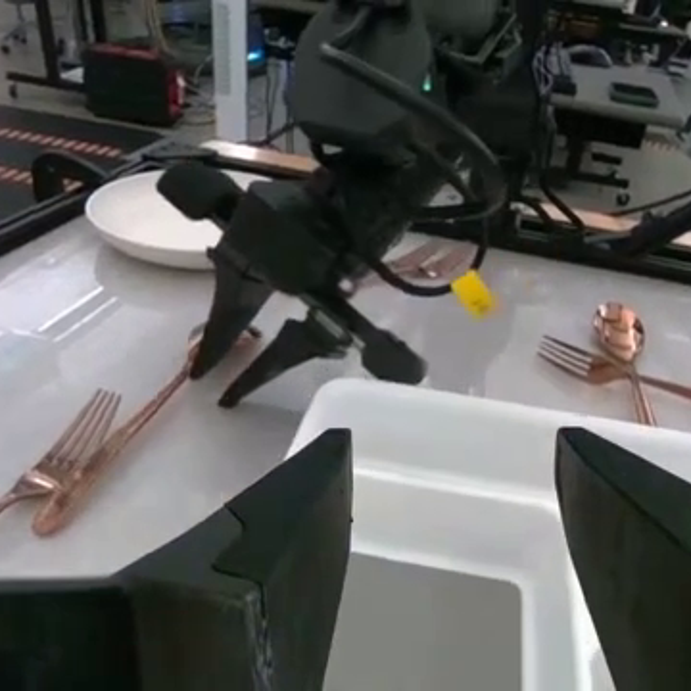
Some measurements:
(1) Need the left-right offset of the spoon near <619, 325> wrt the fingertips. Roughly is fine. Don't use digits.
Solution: Right sixteen centimetres
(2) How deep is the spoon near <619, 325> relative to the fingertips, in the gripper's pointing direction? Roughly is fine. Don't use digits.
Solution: Thirty-eight centimetres
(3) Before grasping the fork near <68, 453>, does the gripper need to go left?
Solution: Yes
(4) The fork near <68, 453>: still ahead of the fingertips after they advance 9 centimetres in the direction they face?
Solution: Yes
